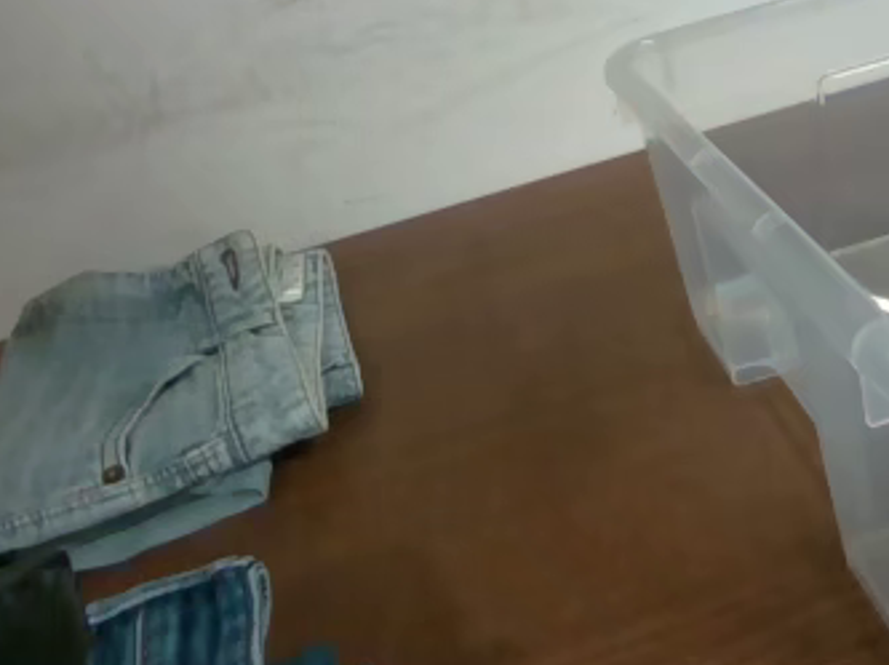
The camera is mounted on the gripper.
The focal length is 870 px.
The remaining forward travel before the fingers are even with the jeans seen at (x=180, y=367) is 33 centimetres.
The left-right offset of the jeans seen at (x=180, y=367) with respect to the end effector is 18 centimetres to the left.
